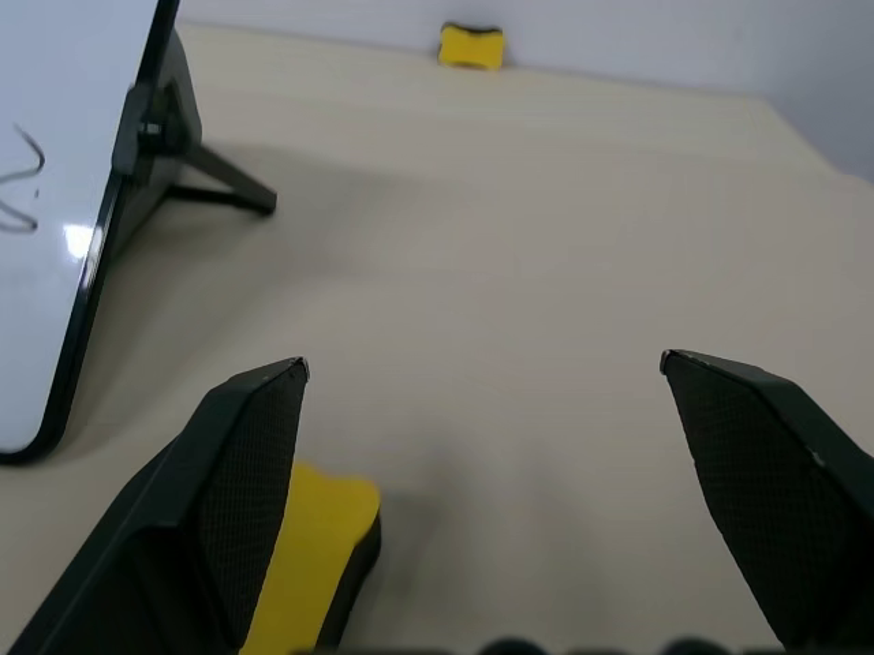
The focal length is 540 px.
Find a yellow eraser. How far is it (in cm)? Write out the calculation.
Position in the image: (466, 47)
Edge pixels: (441, 43), (502, 50)
Span in pixels = √((502 - 441)² + (50 - 43)²) = 61 px
Real span ≈ 5.8 cm
Depth = focal length × real span / span in pixels = 540 × 5.8 / 61 = 51.3 cm
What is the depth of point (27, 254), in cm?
17.8
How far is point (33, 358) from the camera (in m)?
0.173
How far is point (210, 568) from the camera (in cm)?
6.2
